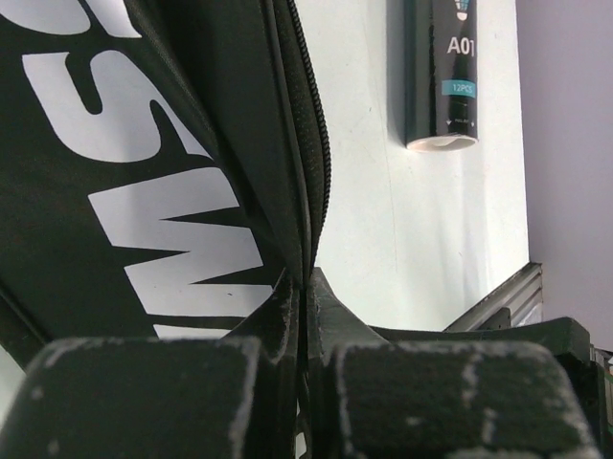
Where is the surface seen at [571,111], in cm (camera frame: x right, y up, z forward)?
(45.0, 20.9, 63.7)

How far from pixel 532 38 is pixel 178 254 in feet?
2.400

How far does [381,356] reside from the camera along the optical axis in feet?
0.112

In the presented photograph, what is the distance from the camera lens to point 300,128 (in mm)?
130

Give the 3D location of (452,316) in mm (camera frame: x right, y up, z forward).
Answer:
(177, -104, 463)

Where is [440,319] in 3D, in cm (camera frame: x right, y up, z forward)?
(15.4, -10.3, 44.1)

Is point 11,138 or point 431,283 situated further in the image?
point 431,283

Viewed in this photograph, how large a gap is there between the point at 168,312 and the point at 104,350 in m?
0.201

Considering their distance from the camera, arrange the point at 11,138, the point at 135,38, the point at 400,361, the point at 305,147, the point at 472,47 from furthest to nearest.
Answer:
the point at 472,47 → the point at 135,38 → the point at 11,138 → the point at 305,147 → the point at 400,361

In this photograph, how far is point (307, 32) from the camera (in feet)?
0.929

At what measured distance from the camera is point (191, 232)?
9.13 inches

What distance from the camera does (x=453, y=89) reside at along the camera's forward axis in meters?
0.335

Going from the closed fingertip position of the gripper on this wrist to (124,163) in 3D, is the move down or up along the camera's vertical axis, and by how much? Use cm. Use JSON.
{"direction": "up", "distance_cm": 5.5}

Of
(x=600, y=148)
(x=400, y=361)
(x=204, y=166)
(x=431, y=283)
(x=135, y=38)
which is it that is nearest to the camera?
(x=400, y=361)

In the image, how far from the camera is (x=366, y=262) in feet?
1.109

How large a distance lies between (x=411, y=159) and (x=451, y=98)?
2.90 inches

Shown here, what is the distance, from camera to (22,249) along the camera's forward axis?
0.168 metres

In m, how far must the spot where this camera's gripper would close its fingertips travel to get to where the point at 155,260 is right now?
0.110

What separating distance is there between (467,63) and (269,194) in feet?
0.952

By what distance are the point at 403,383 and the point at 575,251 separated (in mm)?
800

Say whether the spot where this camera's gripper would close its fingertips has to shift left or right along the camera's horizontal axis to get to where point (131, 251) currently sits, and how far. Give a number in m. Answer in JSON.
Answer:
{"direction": "left", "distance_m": 0.097}

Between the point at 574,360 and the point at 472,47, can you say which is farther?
the point at 472,47

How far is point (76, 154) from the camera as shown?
7.32 inches

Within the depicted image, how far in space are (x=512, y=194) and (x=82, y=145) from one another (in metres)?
0.619

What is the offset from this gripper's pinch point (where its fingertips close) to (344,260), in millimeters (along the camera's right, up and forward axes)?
(31, -6, 167)

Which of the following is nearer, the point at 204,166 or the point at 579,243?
the point at 204,166

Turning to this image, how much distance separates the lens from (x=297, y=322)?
9.2cm
